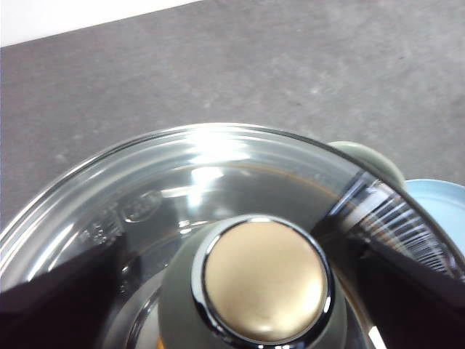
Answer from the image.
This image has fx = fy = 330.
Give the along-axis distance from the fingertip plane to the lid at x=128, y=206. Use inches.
2.4 inches
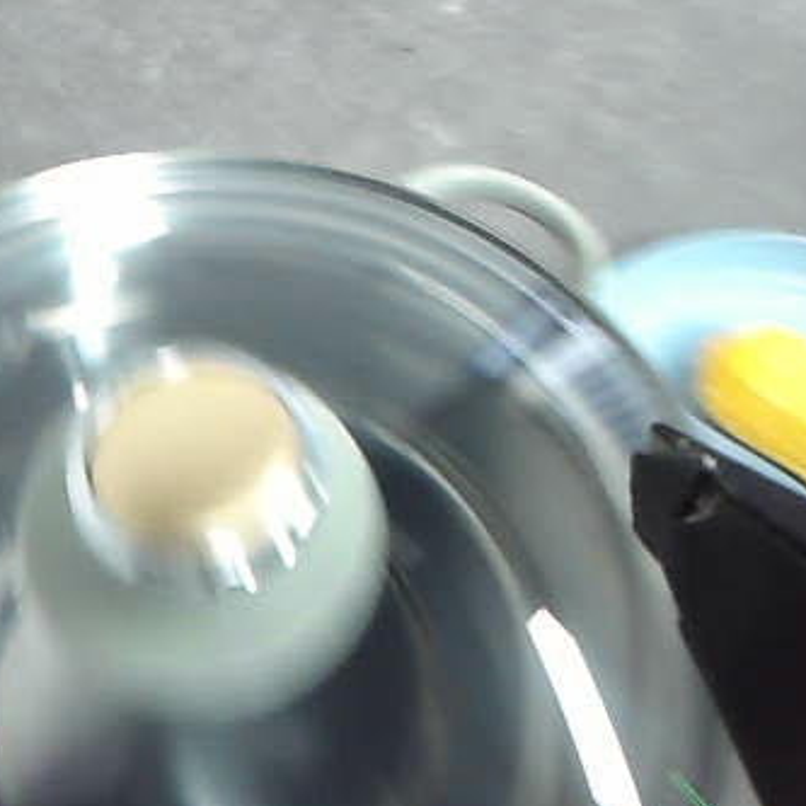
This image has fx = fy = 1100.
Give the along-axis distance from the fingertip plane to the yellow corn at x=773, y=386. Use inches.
9.0 inches
